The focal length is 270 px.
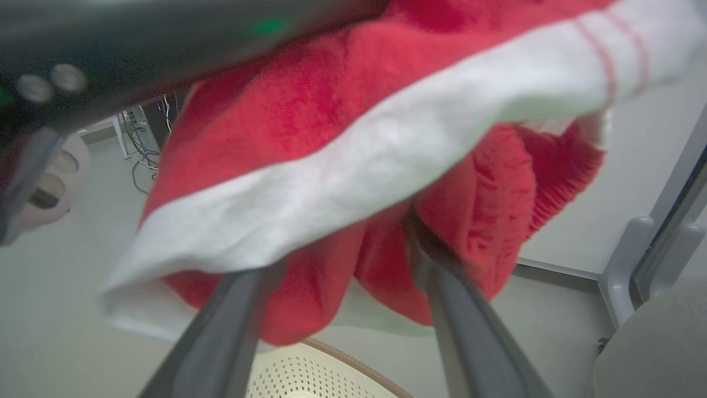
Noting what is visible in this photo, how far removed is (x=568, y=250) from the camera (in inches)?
23.26

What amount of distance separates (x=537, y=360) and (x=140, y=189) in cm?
161.4

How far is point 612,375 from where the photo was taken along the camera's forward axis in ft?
1.089

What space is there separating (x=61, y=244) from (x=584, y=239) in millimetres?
1625

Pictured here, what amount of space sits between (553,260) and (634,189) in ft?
0.725

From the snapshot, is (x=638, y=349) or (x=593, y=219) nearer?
(x=638, y=349)

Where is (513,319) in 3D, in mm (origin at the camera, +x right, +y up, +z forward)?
(365, -276, 595)

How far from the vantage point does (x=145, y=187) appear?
1290 mm

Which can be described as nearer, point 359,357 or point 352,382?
point 352,382

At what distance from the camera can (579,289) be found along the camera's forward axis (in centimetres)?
64.9

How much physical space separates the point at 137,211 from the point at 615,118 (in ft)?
4.938

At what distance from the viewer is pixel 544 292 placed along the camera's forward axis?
0.651 metres

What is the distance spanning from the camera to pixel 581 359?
510 millimetres

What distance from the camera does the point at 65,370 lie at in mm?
549

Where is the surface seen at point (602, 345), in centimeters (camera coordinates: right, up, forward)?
(49.9, -29.6, 50.8)

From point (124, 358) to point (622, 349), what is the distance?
90.9cm

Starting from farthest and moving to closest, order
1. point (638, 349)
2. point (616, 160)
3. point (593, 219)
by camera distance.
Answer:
1. point (593, 219)
2. point (616, 160)
3. point (638, 349)

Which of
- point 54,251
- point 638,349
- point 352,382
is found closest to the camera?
point 638,349

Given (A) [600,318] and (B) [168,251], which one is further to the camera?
(A) [600,318]

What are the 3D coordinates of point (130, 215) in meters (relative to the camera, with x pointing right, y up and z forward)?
(-0.903, -0.075, 1.079)

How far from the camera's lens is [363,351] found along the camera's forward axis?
1.842 ft

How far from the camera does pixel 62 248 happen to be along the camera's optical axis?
36.33 inches

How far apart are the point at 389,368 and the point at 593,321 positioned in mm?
471
